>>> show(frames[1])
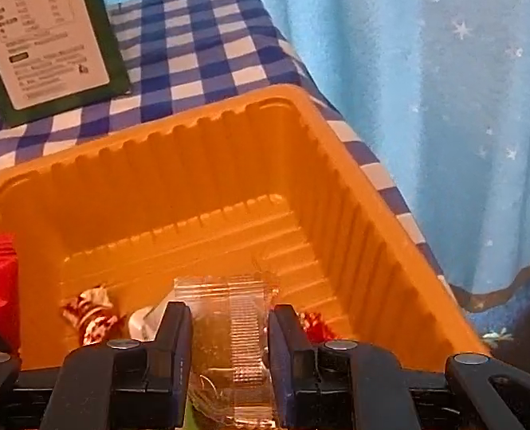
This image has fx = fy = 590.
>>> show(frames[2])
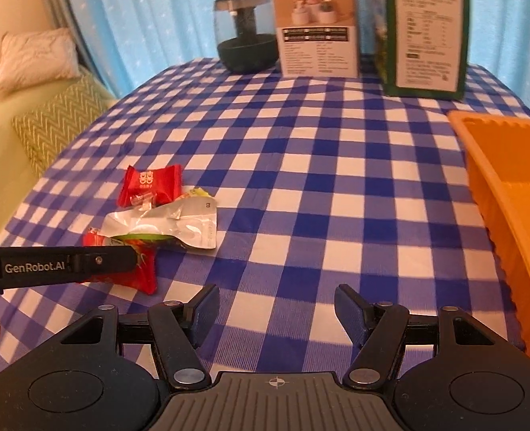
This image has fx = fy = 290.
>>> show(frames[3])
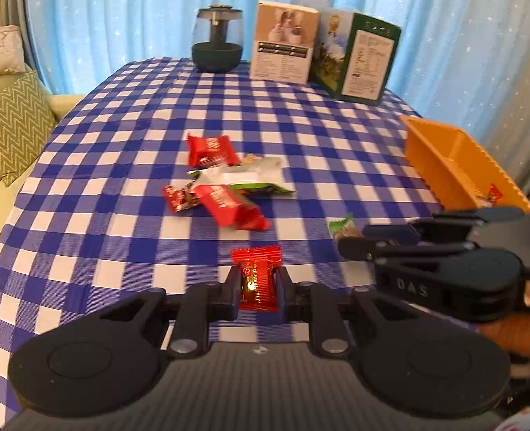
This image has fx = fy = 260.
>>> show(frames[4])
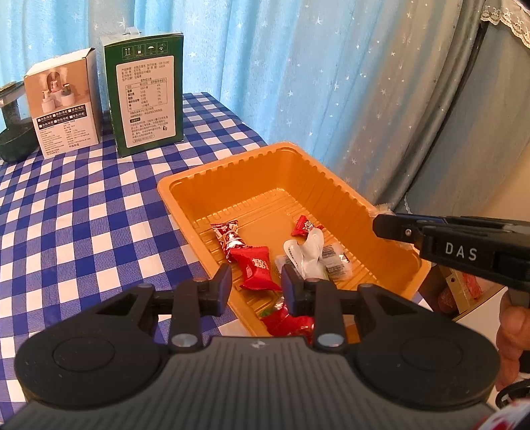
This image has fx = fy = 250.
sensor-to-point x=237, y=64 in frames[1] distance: 52.7 centimeters.
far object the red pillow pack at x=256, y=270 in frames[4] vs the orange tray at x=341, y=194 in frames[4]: The orange tray.
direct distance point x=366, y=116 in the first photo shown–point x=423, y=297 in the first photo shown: 68.9 centimeters.
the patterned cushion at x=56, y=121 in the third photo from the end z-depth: 92.5 centimeters.
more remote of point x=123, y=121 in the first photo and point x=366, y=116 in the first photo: Point x=366, y=116 in the first photo.
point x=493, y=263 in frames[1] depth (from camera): 104.7 centimeters.
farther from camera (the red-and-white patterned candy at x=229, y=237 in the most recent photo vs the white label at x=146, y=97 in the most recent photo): The white label.
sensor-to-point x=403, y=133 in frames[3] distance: 43.9 centimeters.
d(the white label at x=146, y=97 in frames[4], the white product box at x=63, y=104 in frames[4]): 17.4 centimeters.
